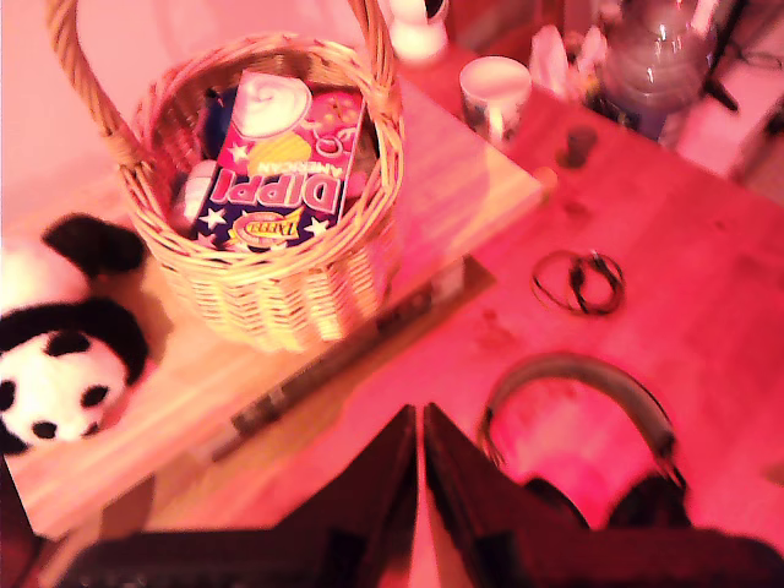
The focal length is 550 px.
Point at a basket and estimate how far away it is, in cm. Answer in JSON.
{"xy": [300, 297], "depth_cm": 32.2}
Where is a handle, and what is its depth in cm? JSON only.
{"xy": [126, 150], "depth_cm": 32.7}
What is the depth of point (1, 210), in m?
0.54
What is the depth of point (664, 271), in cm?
59.7
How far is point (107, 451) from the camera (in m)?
0.37
